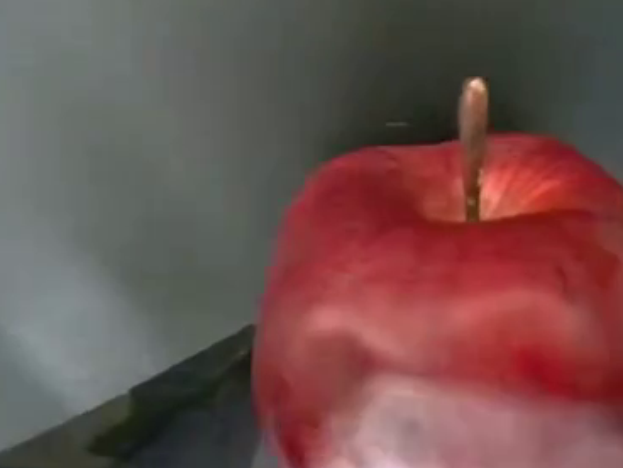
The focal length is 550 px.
Question: Of the two, the spot at pixel (154, 34) and the spot at pixel (512, 431), which is closest to the camera?
Answer: spot at pixel (512, 431)

Question: Camera-to-spot at pixel (391, 99) range? [mm] Number only.
Answer: 106

Question: Does the camera see the spot at pixel (517, 378) from a shorter distance than the spot at pixel (171, 97)?
Answer: Yes

Question: I want to know how far the spot at pixel (217, 241) is from the camera. [mm] Number only.
Answer: 118

Question: I need to know: is the spot at pixel (435, 243) over 90 mm from the camera?
Answer: No

Question: How far is the spot at pixel (391, 99) away from the spot at pixel (517, 378)? [mm] Number only.
Answer: 63

Question: How far is the spot at pixel (512, 431) from the spot at pixel (171, 97)? [mm] Number only.
Answer: 80

Question: The spot at pixel (435, 243) from the spot at pixel (217, 241), distance? [mm] Number only.
Answer: 60

